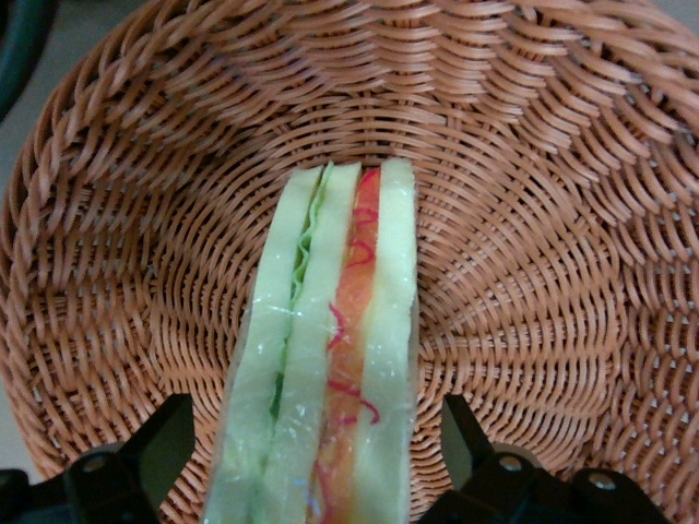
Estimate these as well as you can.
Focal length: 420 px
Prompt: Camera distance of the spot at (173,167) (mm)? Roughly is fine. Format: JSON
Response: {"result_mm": 176}

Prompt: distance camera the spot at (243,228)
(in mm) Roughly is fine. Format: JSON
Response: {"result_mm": 184}

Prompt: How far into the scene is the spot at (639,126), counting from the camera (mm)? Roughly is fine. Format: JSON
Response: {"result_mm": 130}

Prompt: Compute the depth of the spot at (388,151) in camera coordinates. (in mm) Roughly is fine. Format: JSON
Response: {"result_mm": 169}

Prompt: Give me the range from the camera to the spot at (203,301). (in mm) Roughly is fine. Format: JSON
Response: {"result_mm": 196}

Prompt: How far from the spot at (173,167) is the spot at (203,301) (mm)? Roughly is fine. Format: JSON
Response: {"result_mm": 61}

